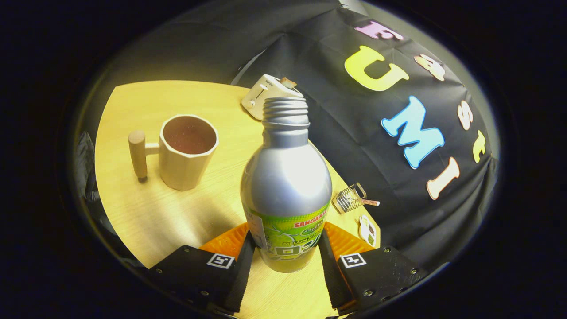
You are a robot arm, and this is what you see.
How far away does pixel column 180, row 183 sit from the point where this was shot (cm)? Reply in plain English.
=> Estimated at 18.4 cm.
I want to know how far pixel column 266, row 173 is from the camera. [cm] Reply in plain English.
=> Its depth is about 7.8 cm.
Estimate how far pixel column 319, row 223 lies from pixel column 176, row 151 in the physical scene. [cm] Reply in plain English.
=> Close to 17.4 cm.
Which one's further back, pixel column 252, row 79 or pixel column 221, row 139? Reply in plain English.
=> Looks like pixel column 252, row 79.
